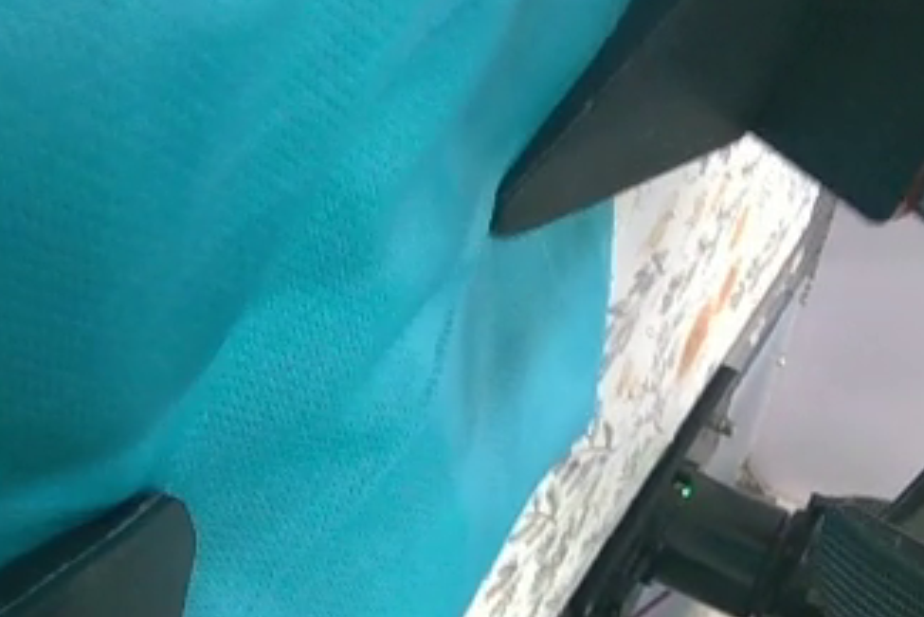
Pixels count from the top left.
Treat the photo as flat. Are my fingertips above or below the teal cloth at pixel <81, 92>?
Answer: below
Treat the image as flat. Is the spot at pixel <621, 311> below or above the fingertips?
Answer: above
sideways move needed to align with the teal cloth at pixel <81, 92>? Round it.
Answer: 3 cm left
